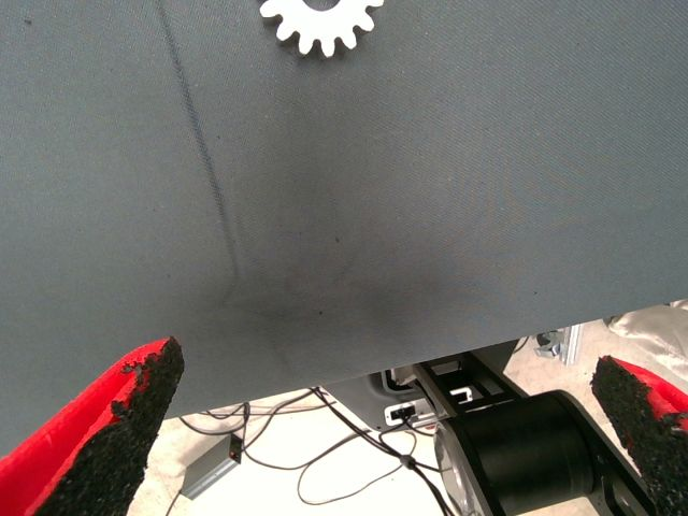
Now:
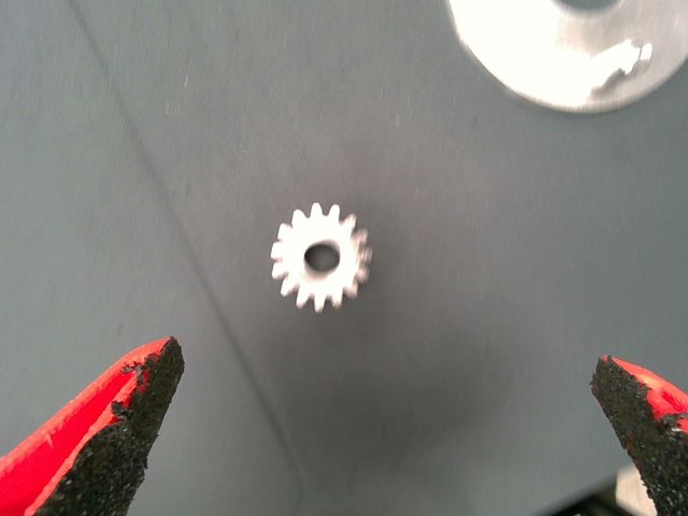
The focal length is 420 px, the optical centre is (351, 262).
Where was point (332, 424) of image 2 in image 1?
[284, 214]
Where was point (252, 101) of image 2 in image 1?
out of view
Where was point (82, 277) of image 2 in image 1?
out of view
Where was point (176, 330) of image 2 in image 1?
[108, 45]
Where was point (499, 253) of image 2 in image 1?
[523, 65]
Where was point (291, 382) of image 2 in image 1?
[246, 153]
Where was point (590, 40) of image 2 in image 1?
out of view
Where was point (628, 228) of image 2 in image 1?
[668, 81]
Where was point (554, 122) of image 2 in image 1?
out of view
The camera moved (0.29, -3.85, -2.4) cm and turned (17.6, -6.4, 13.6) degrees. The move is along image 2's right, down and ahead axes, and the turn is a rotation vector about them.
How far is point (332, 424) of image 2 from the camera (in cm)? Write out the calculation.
Match in image 1: (284, 214)
Lens distortion: small
Corrected for the turn = (284, 214) rotated by (-17.6, 6.4, -13.6) degrees = (337, 355)
Disparity in y = 355 - 424 = -69 px
Pixels from centre = 355 - 262 = 93 px
Depth = (focal length * move down - pixels from centre * move ahead) / disparity = (420 * (-3.85) - 93 * (-2.4)) / (-69) = (-1617 - (-223.2)) / (-69) = -1393.8 / (-69) = 20.2 cm
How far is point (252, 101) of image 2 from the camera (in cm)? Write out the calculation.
Match in image 1: out of view, so can't triangulate
Depth by eye: about 18.3 cm
